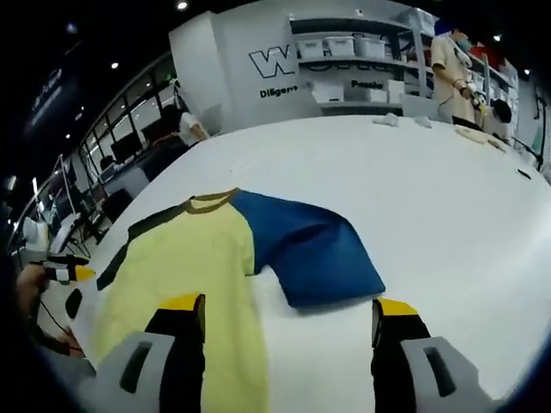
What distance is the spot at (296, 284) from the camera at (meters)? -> 0.180
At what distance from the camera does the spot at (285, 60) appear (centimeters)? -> 177.9
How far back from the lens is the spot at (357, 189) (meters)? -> 0.316
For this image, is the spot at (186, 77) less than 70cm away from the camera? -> No.
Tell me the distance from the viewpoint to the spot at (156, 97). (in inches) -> 90.7
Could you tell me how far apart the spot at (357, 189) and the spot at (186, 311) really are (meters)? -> 0.319
